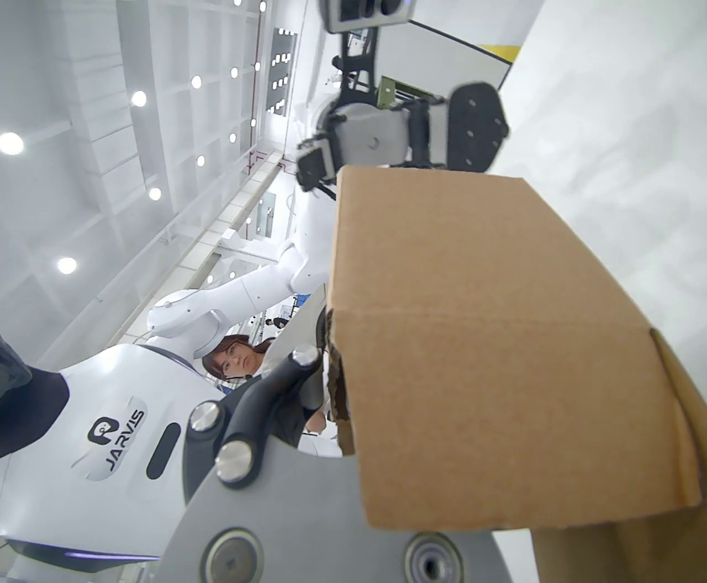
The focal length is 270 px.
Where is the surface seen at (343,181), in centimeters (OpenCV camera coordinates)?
(-0.3, -3.6, 10.1)

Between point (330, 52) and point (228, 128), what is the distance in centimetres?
271.8

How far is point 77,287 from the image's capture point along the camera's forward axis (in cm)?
367.5

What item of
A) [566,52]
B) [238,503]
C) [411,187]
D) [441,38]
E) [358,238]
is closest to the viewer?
[238,503]

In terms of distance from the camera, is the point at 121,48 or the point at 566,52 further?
the point at 121,48

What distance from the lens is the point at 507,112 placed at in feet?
1.332

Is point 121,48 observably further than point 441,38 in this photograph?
Yes

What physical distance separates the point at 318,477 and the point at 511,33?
6.842ft

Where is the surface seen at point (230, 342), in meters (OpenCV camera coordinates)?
(-0.488, 0.271, 1.051)

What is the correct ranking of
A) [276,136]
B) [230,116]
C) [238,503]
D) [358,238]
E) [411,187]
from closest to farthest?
1. [238,503]
2. [358,238]
3. [411,187]
4. [230,116]
5. [276,136]

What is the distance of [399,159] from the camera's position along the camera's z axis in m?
0.207

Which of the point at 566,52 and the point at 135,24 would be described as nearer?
the point at 566,52

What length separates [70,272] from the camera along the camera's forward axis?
3.553m

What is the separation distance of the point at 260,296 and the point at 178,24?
19.283 feet

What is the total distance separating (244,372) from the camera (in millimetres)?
1056

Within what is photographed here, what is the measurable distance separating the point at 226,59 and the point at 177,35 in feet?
4.118

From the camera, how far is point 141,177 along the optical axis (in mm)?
4325

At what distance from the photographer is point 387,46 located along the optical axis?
1223 millimetres

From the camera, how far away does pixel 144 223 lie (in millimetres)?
4547

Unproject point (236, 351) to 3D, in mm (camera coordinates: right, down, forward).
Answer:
(-458, 307, 1046)

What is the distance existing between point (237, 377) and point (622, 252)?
1.179 meters

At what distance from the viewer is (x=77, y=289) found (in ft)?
12.063

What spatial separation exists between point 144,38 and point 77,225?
9.655ft
